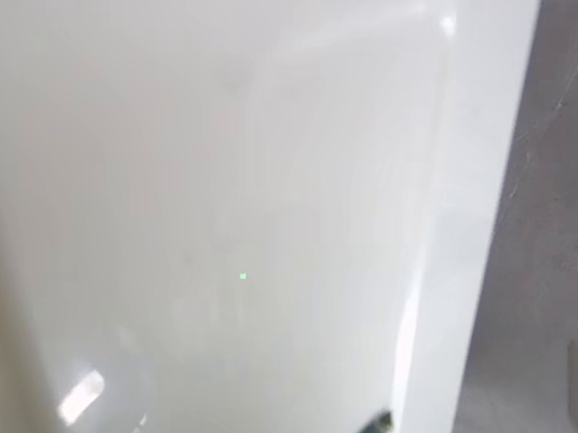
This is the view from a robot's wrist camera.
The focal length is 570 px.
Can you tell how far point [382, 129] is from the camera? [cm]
Roughly 5.8 cm from the viewpoint.

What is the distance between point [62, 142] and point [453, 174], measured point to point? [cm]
About 4.6 cm.

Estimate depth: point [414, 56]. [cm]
Close to 5.8 cm.

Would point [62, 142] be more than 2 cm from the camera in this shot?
yes

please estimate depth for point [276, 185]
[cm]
It's roughly 5.2 cm from the lens.

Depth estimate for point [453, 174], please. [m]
0.071 m, roughly.

